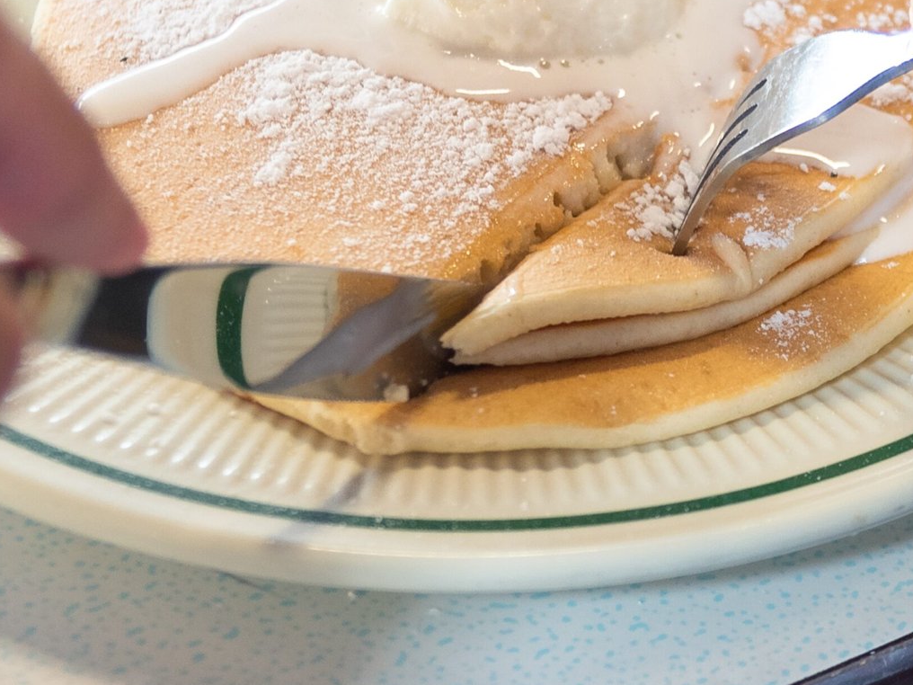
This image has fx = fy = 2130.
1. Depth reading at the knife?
Around 11.1 inches.
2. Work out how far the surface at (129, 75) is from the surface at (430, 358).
Best guess: 2.8 inches.
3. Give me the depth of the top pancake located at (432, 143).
Maybe 12.9 inches.
